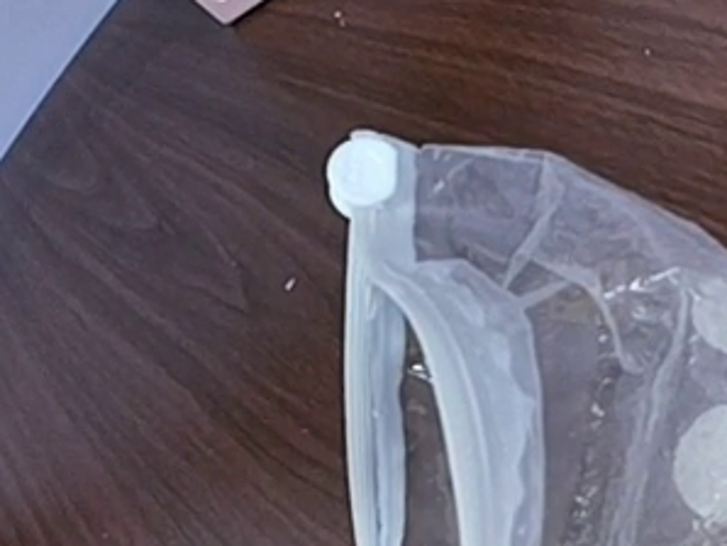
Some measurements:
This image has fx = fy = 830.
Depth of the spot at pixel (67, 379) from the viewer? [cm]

It's 39.6 cm away.

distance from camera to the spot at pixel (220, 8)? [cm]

Approximately 44.8 cm.

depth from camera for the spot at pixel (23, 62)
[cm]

The depth is 60.3 cm.

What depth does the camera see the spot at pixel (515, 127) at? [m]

Around 0.296 m.

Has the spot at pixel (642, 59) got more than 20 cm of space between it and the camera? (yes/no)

Yes.

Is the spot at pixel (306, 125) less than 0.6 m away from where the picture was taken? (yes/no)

Yes.

